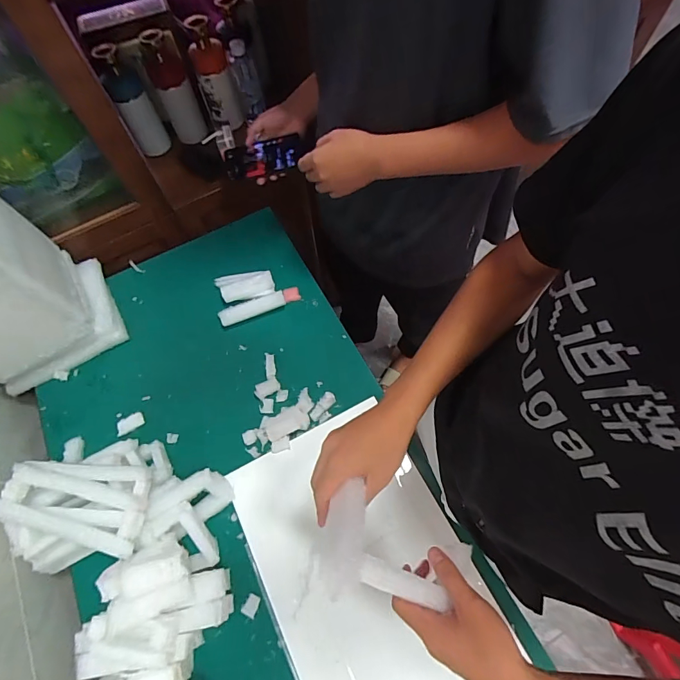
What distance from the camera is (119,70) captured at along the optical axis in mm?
742

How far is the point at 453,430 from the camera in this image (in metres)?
0.448

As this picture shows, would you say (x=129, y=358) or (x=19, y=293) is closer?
(x=19, y=293)

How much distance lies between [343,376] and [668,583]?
540 millimetres

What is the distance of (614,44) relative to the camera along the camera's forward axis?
38.7 cm

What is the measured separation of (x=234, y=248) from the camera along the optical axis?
2.813ft

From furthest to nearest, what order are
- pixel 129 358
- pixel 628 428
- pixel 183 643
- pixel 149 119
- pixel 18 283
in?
pixel 149 119
pixel 129 358
pixel 18 283
pixel 183 643
pixel 628 428

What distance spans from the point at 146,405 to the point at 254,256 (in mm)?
372

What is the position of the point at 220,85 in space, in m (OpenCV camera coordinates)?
(-0.251, -0.536, 0.822)

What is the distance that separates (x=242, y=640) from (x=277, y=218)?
803 mm

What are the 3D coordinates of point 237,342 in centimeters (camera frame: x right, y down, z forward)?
(-20.3, 0.6, 77.1)

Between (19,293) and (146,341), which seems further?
(146,341)

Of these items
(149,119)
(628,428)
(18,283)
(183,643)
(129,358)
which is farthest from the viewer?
(149,119)

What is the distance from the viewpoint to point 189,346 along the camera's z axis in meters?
0.765

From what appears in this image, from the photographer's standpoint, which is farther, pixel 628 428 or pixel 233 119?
pixel 233 119

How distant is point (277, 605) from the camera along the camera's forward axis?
0.581m

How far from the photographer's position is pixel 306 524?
639mm

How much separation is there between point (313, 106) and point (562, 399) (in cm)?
70.2

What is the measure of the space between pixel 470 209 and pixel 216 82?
0.596 meters

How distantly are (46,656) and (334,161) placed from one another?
807 mm

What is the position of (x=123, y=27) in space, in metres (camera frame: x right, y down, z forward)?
(-0.404, -0.583, 0.729)

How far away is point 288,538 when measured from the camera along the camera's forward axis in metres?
0.627

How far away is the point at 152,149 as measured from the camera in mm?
887
